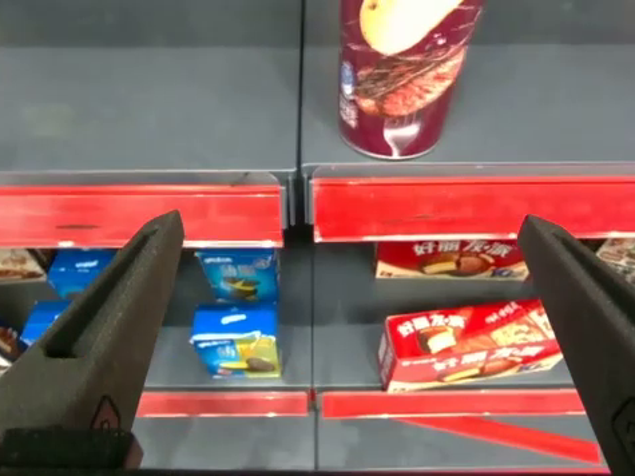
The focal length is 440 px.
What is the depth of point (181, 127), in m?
0.28
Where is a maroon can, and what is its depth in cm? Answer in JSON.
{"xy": [407, 35], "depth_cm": 19.8}
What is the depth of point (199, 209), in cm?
26.0
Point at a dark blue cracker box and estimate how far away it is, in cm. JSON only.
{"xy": [234, 329], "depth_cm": 47.8}
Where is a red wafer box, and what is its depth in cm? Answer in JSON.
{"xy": [448, 346], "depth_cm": 48.8}
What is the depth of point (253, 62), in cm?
31.7
